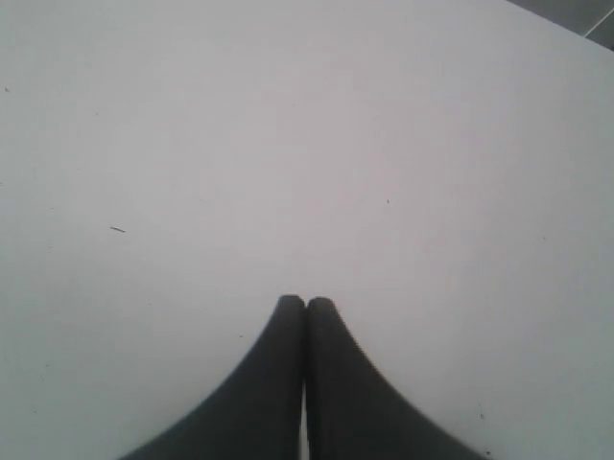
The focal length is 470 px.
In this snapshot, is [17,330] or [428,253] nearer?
[17,330]

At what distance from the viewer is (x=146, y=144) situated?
0.30 meters

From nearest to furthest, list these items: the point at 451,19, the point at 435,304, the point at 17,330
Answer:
the point at 17,330
the point at 435,304
the point at 451,19

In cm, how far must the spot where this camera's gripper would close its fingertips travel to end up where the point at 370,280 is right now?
17.6

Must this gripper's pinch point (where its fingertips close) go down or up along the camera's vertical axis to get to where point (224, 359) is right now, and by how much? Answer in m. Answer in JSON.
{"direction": "down", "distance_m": 0.052}

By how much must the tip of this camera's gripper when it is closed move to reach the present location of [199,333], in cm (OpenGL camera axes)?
(-5.9, -3.8, -14.4)

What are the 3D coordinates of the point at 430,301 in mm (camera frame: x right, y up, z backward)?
(77, -58, -292)

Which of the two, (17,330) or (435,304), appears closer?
(17,330)

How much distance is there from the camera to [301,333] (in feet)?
0.32

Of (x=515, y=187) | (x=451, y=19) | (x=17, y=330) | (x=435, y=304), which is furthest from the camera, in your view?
(x=451, y=19)

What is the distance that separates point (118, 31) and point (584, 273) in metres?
0.35

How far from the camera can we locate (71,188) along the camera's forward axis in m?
0.28

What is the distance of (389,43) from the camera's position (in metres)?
0.36

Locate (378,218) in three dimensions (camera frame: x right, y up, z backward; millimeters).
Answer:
(48, -7, -307)

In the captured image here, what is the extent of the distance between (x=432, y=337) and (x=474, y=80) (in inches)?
7.90

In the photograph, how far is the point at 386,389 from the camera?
7.9 cm

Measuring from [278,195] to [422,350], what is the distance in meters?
0.13

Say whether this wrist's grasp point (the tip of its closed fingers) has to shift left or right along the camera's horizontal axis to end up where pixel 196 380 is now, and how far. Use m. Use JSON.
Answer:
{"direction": "left", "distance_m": 0.058}

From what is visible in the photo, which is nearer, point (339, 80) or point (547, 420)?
point (547, 420)

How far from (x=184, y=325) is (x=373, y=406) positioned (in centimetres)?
21.0

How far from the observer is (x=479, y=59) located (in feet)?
1.22

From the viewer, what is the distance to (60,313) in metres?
0.26

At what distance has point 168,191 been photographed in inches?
11.51

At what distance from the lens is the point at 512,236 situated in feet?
1.04

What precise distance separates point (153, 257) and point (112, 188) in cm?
5.1

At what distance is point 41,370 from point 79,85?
0.17 metres

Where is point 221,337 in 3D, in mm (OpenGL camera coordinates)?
(-47, -73, -265)
